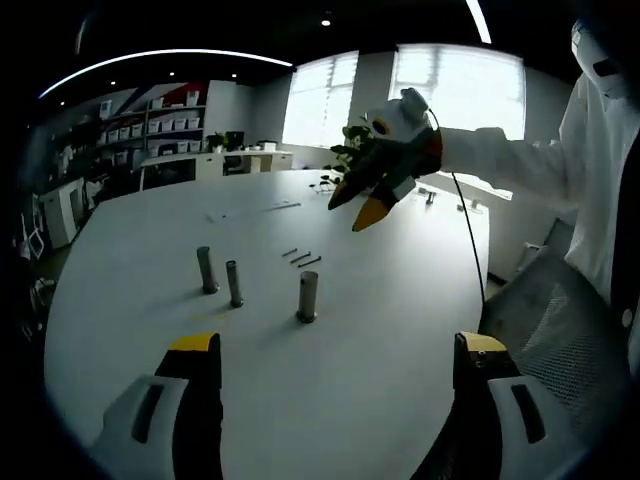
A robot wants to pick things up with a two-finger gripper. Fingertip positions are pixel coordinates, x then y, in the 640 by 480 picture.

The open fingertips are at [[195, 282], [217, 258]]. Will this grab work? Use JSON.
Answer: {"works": true}

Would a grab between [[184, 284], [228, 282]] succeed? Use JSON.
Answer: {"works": false, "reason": "misses"}

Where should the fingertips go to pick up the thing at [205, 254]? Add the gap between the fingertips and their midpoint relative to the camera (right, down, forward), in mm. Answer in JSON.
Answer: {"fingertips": [[195, 266], [218, 272]], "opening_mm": 40, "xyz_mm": [-171, 33, 246]}

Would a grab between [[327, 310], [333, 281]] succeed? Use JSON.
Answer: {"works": false, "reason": "misses"}

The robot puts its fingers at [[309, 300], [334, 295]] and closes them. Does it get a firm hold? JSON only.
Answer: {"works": false, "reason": "finger_hits_object"}

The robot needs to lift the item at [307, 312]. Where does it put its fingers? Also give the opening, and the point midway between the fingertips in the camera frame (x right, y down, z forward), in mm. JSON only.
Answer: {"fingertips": [[293, 305], [322, 288]], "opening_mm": 47, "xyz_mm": [-30, 60, 238]}

